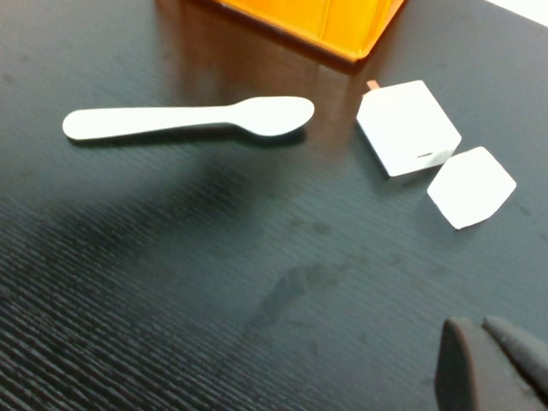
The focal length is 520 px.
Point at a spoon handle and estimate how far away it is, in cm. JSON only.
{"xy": [96, 123], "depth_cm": 33.3}
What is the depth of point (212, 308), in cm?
27.8
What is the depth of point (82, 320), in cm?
26.7
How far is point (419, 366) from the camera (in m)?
0.275
